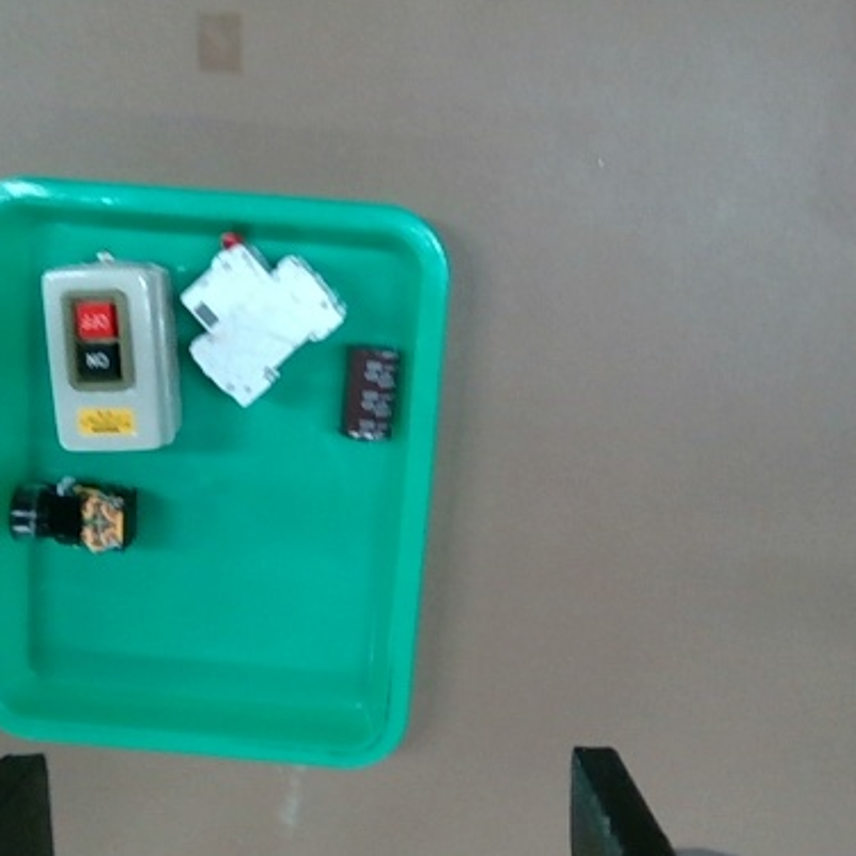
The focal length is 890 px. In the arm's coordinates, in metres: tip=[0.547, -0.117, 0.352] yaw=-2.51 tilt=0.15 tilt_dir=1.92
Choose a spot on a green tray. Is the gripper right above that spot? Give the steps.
Green tray: pixel (206, 654)
Spot straight below the gripper: (378, 405)
Gap right in the picture ≈ -0.112 m
Gap up in the picture ≈ -0.163 m
Picture right, in the arm's axes = (cos(yaw), sin(yaw)) = (cos(-2.51), sin(-2.51)) = (-0.807, -0.590)
Picture up, in the arm's axes = (-sin(yaw), cos(yaw)) = (0.590, -0.807)
Move = gap right · picture right + gap up · picture up = -0.112 · (-0.807, -0.590) + (-0.163) · (0.590, -0.807) = (-0.006, 0.198) m
New position = tip + move = (0.547, -0.117) + (-0.006, 0.198) = (0.541, 0.081) m
Length of the move = √((-0.006)² + 0.198²) = 0.198 m
Lined up (within 0.02 m)? 0.198 ≥ 0.02, so no
